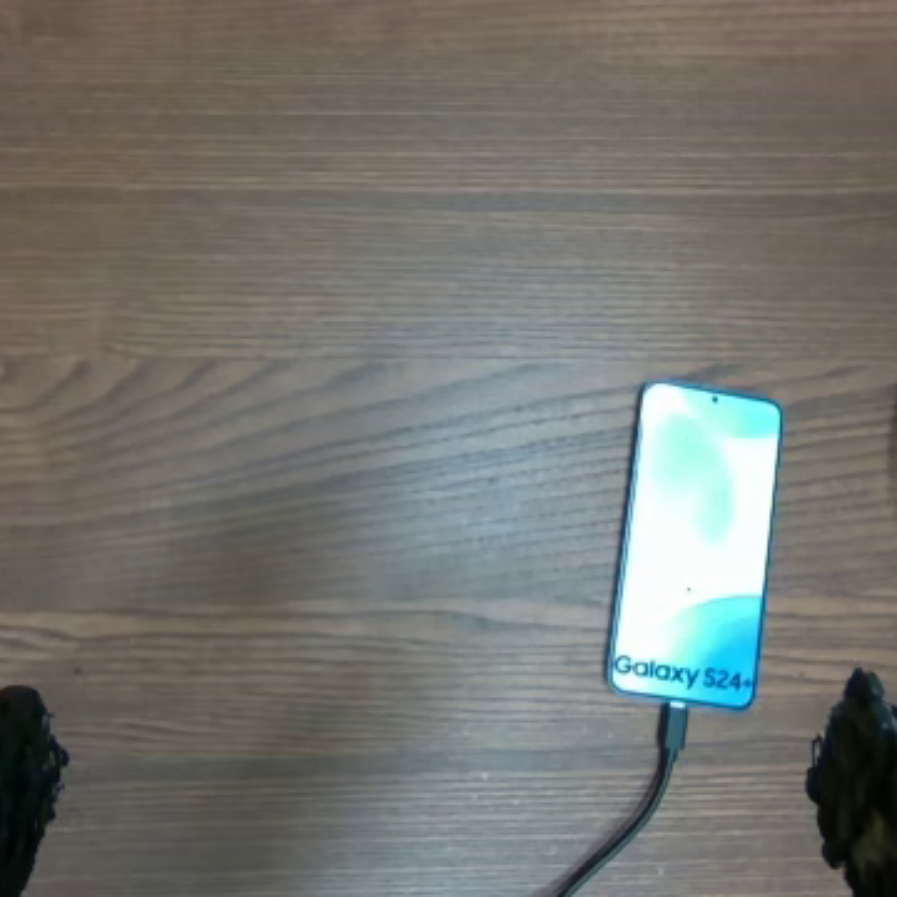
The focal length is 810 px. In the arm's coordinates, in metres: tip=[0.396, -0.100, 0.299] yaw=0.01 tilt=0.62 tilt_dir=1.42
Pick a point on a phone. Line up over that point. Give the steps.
Phone: at (706, 464)
Spot straight below the gripper: (376, 613)
Gap right in the image ≈ 0.166 m
Gap up in the image ≈ 0.075 m
Image right, in the arm's axes = (cos(yaw), sin(yaw)) = (cos(0.01), sin(0.01)) = (1.000, 0.010)
Image up, in the arm's axes = (-sin(yaw), cos(yaw)) = (-0.010, 1.000)
Move = gap right × image right + gap up × image up = 0.166 × (1.000, 0.010) + 0.075 × (-0.010, 1.000) = (0.165, 0.077) m
Goal = tip + move = (0.396, -0.100) + (0.165, 0.077) = (0.561, -0.023) m
Distance to move = √(0.165² + 0.077²) = 0.182 m
Lined up already (within 0.02 m)? 0.182 ≥ 0.02, so no
